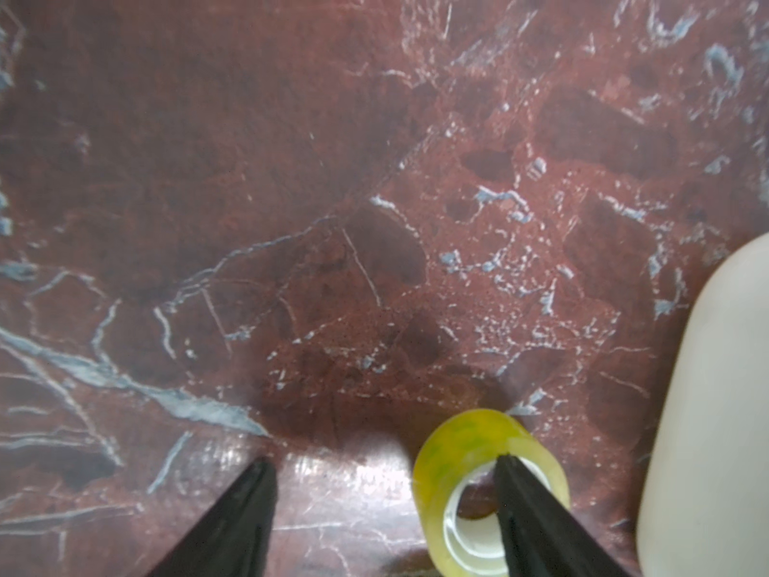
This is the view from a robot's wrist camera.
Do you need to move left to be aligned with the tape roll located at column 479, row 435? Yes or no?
no
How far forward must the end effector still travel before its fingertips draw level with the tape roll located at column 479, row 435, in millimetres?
8 millimetres.
